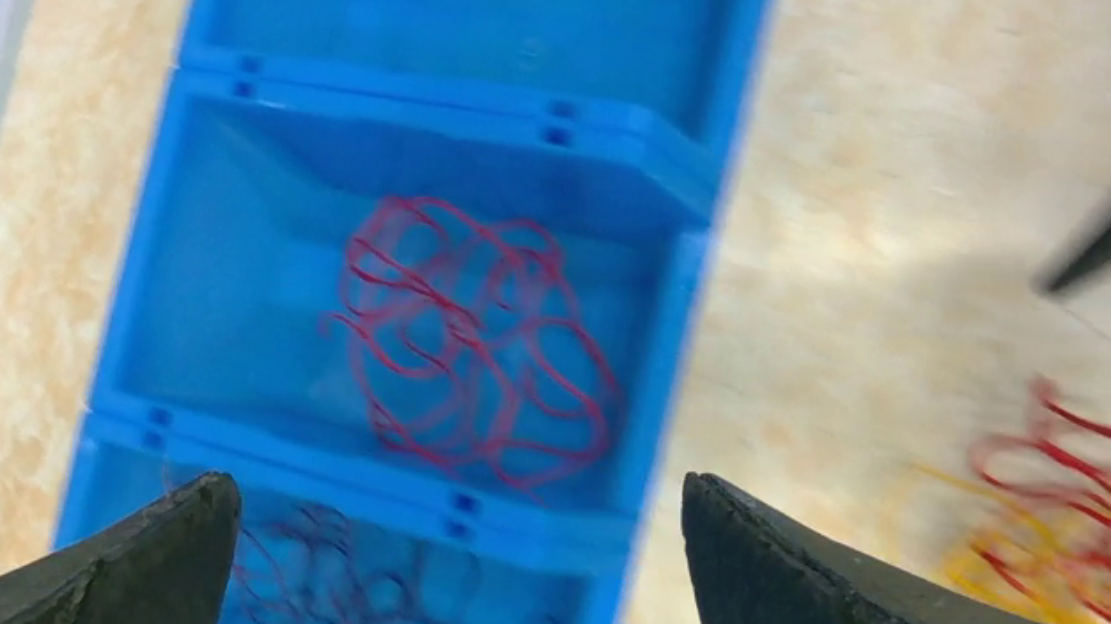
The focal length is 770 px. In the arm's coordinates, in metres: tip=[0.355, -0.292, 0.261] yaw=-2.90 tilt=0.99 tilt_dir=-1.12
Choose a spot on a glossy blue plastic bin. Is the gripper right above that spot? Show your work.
Glossy blue plastic bin: at (603, 48)
Going straight down, the gripper lands at: (603, 477)
Gap right in the image ~ 0.002 m
Gap up in the image ~ 0.221 m
Image right, in the arm's axes = (cos(yaw), sin(yaw)) = (cos(-2.90), sin(-2.90)) = (-0.971, -0.239)
Image up, in the arm's axes = (-sin(yaw), cos(yaw)) = (0.239, -0.971)
Move = gap right * image right + gap up * image up = 0.002 * (-0.971, -0.239) + 0.221 * (0.239, -0.971) = (0.051, -0.215) m
New position = tip + move = (0.355, -0.292) + (0.051, -0.215) = (0.406, -0.507) m
Distance to move = sqrt(0.051**2 + (-0.215)**2) = 0.221 m
Lined up (within 0.02 m)? 0.221 >= 0.02, so no
